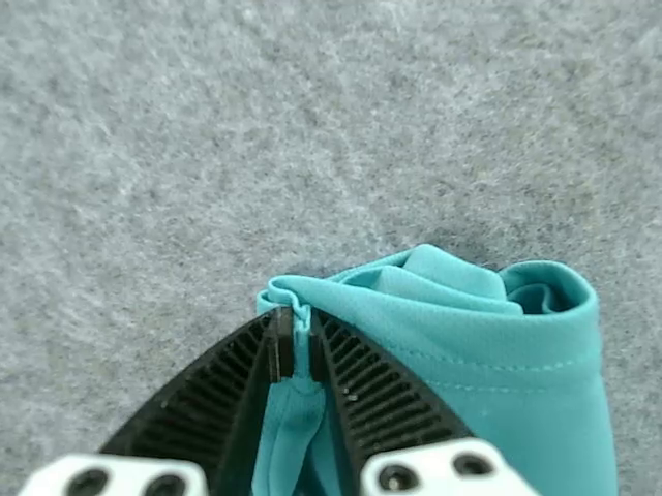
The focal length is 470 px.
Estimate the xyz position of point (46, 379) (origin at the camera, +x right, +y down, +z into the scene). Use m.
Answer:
(-0.076, 0.038, 0.131)

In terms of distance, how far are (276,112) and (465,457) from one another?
8.6cm

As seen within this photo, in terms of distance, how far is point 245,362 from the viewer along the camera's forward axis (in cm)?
10.4

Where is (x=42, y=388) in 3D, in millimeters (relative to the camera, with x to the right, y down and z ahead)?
(-77, 40, 132)

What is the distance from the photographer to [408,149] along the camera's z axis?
0.12 m

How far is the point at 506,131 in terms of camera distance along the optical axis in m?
0.12

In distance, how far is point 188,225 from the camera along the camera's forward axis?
0.405 ft

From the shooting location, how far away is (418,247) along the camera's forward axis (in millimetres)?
125

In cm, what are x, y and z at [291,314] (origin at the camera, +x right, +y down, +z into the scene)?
(-0.7, 1.8, 11.9)

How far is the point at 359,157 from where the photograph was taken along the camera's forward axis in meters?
0.12

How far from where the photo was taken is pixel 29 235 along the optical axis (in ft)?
0.40

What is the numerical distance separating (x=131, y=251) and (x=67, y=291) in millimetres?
21

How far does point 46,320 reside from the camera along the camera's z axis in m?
0.13

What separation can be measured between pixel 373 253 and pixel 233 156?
0.148ft

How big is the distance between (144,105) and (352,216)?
59mm

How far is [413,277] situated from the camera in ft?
0.39

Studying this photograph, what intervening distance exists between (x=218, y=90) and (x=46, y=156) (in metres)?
0.05

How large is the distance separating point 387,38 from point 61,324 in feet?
0.37

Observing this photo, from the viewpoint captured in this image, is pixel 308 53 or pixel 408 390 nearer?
pixel 408 390

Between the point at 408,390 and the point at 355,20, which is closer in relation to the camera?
the point at 408,390
